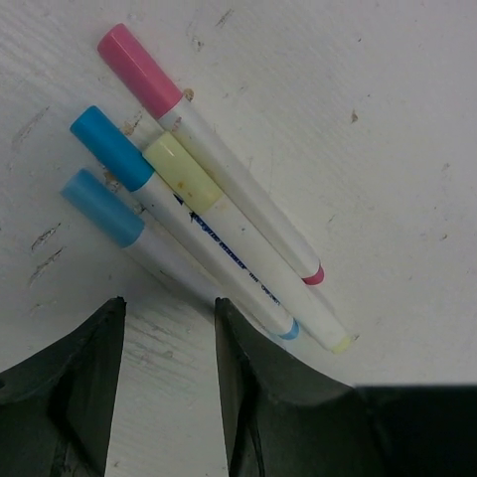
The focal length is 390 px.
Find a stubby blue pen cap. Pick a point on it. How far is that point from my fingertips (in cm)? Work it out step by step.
Where the fingertips would meet: at (174, 305), depth ~ 14.8 cm
Stubby blue pen cap: at (93, 128), depth ~ 12.8 cm
Forward = object depth - fingertip depth = 12.8 - 14.8 = -2.0 cm
Right of the fingertips ~ -2.6 cm
Down from the fingertips ~ -6.2 cm
Distance = sqrt(forward**2 + right**2 + down**2) = sqrt((-2.0)**2 + (-2.6)**2 + (-6.2)**2) = 7.0 cm
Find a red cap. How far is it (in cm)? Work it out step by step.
Pixel: (120, 49)
Opposite edges: (106, 33), (170, 107)
Size in the image = sqrt((170 - 106)**2 + (107 - 33)**2) = 98 px
Physical size ~ 3.1 cm
Depth = focal length * physical size / size in the image = 390 * 3.1 / 98 = 12.3 cm
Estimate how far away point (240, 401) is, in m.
0.079
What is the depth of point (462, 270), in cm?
18.8
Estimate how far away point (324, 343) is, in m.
0.176
